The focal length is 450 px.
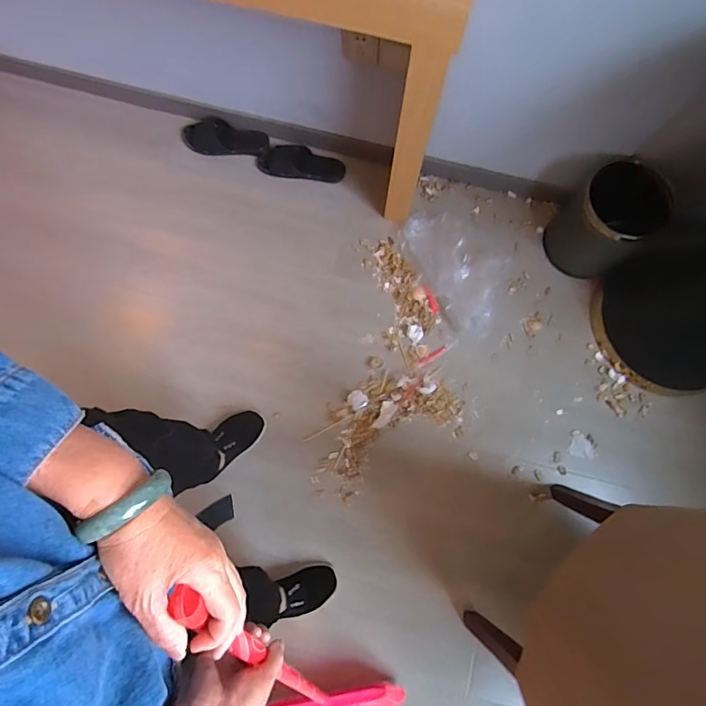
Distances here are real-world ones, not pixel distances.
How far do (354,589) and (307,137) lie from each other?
1275 millimetres

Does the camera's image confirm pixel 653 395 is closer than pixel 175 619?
No

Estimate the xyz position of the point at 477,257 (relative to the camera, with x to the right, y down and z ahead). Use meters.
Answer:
(0.343, -0.262, 1.243)

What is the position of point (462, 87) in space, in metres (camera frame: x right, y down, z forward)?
(0.277, -0.671, 1.137)

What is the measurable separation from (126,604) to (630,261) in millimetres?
1242

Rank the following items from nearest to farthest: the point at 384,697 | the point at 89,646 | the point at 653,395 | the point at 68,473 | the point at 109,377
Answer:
the point at 89,646
the point at 68,473
the point at 384,697
the point at 653,395
the point at 109,377

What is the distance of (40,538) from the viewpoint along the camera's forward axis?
0.272 meters

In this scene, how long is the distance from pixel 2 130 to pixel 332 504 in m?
1.529

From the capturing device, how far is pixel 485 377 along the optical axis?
117.5 cm

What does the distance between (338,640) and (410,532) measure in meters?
0.291

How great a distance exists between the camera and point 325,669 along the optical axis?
3.347ft

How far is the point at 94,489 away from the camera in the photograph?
11.59 inches

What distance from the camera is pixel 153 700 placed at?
275 millimetres

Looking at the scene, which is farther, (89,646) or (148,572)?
(148,572)

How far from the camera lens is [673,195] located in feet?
3.319

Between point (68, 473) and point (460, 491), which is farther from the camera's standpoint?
point (460, 491)

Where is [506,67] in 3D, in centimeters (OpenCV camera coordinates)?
(36.6, -67.9, 107.1)

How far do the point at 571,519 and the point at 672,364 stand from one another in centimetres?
44.3

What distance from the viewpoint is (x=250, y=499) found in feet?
3.790

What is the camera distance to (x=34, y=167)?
1.395m

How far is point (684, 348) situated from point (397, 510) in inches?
31.04

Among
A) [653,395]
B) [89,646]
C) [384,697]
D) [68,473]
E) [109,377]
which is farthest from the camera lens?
[109,377]

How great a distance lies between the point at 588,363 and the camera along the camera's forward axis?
1.146 metres
